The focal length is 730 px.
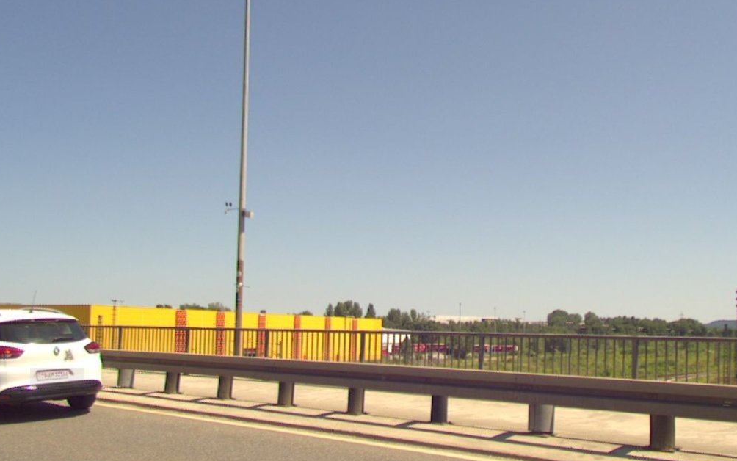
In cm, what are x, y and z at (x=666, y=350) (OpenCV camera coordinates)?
(388, 151, 920)

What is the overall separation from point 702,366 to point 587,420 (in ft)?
5.93

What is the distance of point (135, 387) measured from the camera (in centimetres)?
1333

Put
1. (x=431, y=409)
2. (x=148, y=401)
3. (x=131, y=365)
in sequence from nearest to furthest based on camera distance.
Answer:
(x=431, y=409), (x=148, y=401), (x=131, y=365)

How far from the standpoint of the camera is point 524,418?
29.3 ft

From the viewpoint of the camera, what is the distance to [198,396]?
1180 cm

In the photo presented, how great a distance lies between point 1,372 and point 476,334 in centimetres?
652

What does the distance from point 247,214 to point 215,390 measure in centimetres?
421

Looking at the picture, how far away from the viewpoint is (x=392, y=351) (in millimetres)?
12320

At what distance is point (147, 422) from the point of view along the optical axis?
9522mm

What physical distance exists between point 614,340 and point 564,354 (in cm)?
86

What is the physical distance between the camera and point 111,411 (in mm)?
10492

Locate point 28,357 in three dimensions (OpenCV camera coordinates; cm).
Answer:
(-414, 153, 916)

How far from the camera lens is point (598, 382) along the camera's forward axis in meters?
6.82

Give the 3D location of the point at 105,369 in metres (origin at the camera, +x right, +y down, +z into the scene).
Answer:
(-3.46, 1.79, 9.78)

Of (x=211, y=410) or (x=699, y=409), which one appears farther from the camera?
(x=211, y=410)

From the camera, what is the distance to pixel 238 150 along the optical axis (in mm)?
15836

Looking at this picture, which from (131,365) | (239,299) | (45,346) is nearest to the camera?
(45,346)

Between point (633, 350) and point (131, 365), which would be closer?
point (633, 350)

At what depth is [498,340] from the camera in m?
11.0

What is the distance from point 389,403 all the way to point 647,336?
376 cm

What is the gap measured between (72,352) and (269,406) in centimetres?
268

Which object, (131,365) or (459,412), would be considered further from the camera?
(131,365)
